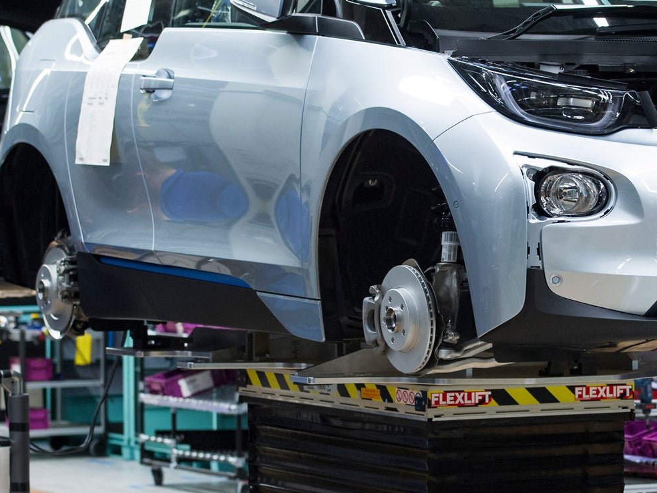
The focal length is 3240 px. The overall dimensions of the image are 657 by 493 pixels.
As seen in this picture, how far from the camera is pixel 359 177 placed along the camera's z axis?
7.99 metres

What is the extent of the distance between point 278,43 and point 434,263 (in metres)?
0.88

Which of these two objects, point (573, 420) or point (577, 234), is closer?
point (577, 234)

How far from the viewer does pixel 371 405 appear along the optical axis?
8710mm

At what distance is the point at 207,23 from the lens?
906 cm

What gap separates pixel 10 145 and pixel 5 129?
6 cm

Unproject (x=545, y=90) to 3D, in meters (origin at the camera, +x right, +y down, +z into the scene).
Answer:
(0.47, -0.34, 7.07)

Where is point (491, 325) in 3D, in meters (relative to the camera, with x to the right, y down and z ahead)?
(0.35, 0.17, 6.96)

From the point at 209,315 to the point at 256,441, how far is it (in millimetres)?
1079

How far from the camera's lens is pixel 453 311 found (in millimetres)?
7251

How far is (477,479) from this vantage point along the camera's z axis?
28.0 feet

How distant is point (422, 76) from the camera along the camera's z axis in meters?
7.29

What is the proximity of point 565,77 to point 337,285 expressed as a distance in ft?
3.69

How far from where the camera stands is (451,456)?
8.45 m

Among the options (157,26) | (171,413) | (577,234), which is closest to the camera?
(577,234)

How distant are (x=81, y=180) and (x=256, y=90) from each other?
1.69 meters

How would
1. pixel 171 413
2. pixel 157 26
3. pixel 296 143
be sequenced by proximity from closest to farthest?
pixel 296 143 → pixel 157 26 → pixel 171 413

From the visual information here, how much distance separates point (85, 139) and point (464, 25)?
2.33 m

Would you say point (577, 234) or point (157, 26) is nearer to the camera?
point (577, 234)

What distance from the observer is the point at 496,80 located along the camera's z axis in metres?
7.10

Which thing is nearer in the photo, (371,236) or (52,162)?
(371,236)

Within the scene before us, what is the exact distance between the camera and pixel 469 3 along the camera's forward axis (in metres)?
8.01

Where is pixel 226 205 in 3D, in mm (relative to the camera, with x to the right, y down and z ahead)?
(-274, -110, 8682)
